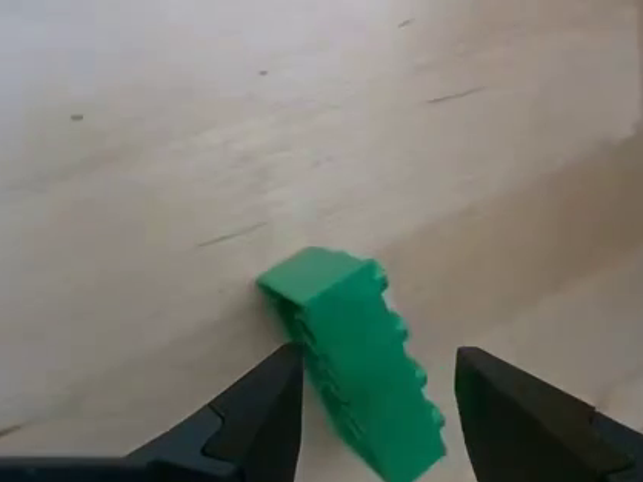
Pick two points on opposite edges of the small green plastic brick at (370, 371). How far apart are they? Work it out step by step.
Real size ≈ 7.0 cm
Opposite edges: (306, 250), (424, 470)
Size in pixels = √((424 − 306)² + (470 − 250)²) = 250 px
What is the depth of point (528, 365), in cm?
20.1
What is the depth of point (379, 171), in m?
0.154
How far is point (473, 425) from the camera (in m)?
0.093
